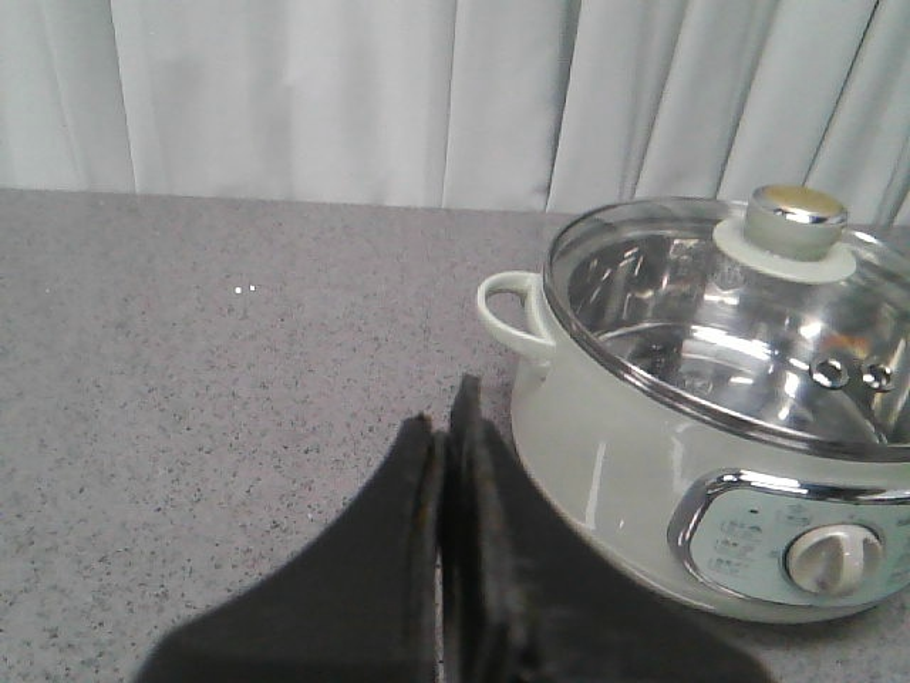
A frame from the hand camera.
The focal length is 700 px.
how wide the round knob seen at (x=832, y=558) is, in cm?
3.7 centimetres
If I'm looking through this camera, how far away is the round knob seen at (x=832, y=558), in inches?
11.4 inches
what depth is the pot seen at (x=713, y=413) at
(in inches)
11.4 inches
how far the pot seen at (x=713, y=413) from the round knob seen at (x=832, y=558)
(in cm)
7.7 centimetres
